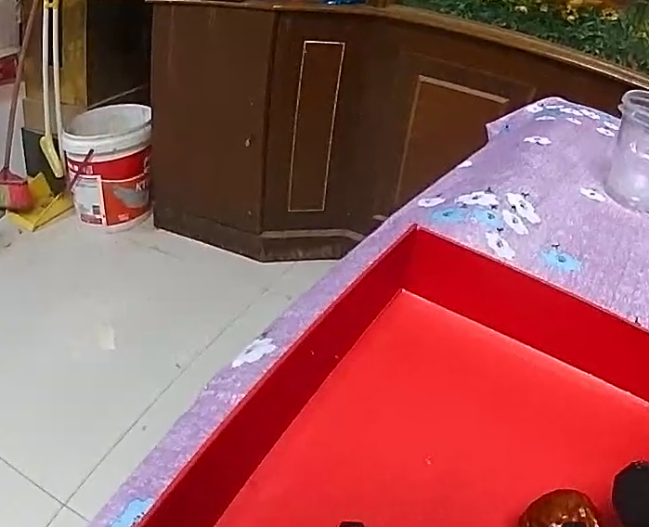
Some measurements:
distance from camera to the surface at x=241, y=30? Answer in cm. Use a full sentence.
The surface at x=241, y=30 is at a depth of 132.8 centimeters.
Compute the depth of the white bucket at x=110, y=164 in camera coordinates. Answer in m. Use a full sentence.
The distance from the camera to the white bucket at x=110, y=164 is 1.651 meters.
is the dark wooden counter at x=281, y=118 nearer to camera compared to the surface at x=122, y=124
yep
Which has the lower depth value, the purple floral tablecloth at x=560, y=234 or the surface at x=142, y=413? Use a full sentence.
Weighing the purple floral tablecloth at x=560, y=234 against the surface at x=142, y=413 for camera distance, the nearer is the purple floral tablecloth at x=560, y=234.
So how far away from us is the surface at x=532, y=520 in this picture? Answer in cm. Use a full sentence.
Looking through the camera, the surface at x=532, y=520 is about 13.9 centimeters away.
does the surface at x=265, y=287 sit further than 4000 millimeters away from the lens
nope
